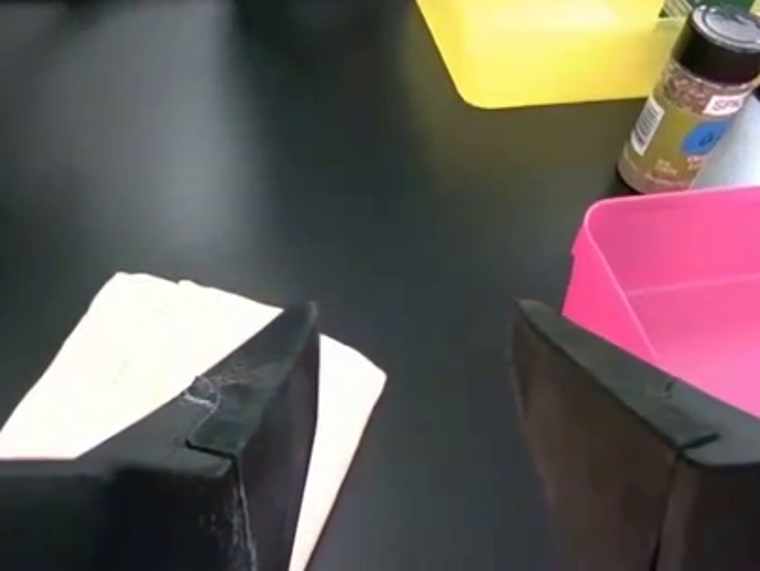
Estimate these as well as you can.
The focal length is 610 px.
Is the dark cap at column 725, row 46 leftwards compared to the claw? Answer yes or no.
No

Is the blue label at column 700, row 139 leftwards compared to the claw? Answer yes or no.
No

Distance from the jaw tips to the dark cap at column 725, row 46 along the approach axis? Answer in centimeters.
21.1 cm more.

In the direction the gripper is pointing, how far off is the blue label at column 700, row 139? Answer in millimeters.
About 232 mm, forward only.

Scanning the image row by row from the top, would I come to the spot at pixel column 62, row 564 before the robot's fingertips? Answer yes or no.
No.

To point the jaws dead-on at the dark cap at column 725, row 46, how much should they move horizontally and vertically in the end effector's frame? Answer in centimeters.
Move the gripper 16.2 cm to the right and 3.5 cm up.

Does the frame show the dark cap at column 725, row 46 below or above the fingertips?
In the frame, the dark cap at column 725, row 46 is above the fingertips.

